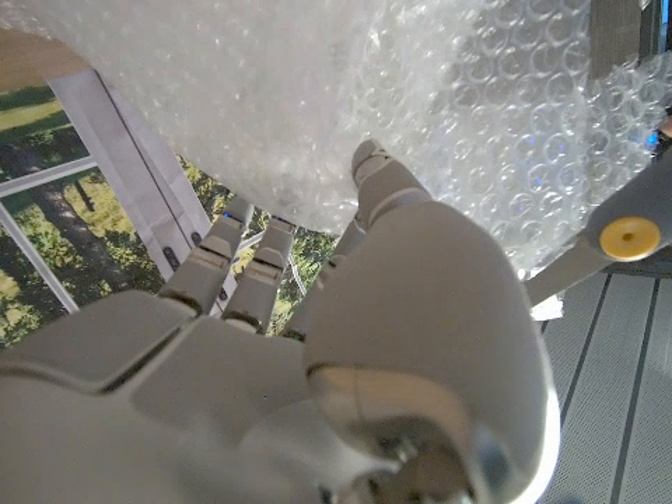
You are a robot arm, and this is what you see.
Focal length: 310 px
### Is the spot at (x=107, y=248) less than 30 centimetres out from the lens? Yes or no?
No

### Distance from camera: which is greater, the spot at (x=671, y=401) or the spot at (x=13, y=91)?
The spot at (x=671, y=401)

### Tell me how far into the scene the spot at (x=147, y=181) sits, measured from the camera.
48.4 centimetres

### Work out how far the spot at (x=111, y=132) is from the spot at (x=94, y=273).
18.8 centimetres

### Based on this photo, what's the distance between the spot at (x=147, y=181) and the spot at (x=49, y=275)?
17.2 centimetres

### What is the direct line distance between the spot at (x=13, y=91) and the spot at (x=107, y=248)?
19.5 centimetres

### Guess how far the spot at (x=49, y=275) is from the lens.
42.3 centimetres

### How far away does the spot at (x=94, y=273) sit from the point where this was shot?
45.4 centimetres

